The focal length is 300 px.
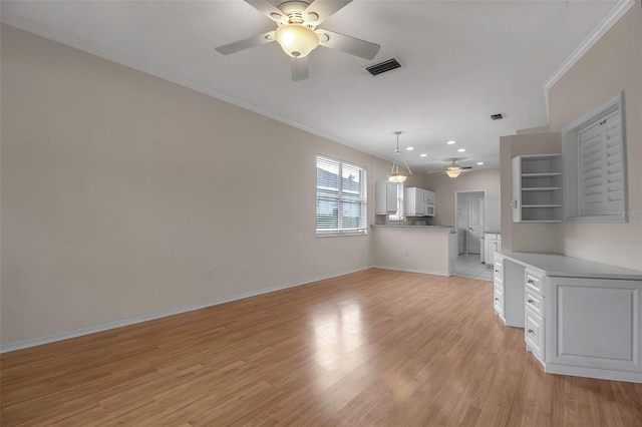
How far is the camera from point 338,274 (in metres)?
6.46

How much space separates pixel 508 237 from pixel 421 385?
8.25ft

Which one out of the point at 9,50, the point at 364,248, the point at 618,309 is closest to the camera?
the point at 618,309

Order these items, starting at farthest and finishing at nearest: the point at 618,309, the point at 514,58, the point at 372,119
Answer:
the point at 372,119
the point at 514,58
the point at 618,309

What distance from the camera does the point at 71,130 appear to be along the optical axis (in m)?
3.01

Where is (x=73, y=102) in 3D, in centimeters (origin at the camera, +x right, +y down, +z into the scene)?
(-253, -113, 303)

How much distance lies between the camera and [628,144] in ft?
7.81

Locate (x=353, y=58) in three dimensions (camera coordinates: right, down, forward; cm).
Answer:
(36, -169, 323)

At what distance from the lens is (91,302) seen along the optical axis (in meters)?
3.10

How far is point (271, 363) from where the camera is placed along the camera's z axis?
250 cm

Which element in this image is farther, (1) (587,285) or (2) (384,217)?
(2) (384,217)

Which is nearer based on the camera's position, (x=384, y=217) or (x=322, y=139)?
(x=322, y=139)

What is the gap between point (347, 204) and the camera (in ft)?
22.7

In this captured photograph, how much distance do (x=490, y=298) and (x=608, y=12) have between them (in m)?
3.72

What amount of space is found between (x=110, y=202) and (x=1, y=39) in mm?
1653

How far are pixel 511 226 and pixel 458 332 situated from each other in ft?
5.09

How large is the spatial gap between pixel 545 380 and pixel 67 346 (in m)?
4.11

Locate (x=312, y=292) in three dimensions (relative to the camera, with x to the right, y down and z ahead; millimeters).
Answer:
(-144, 1329, 5000)

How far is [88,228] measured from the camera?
10.2 feet

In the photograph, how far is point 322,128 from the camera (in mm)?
5777

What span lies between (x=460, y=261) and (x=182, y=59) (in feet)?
28.3

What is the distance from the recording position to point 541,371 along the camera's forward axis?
238cm

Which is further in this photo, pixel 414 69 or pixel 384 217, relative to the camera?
pixel 384 217
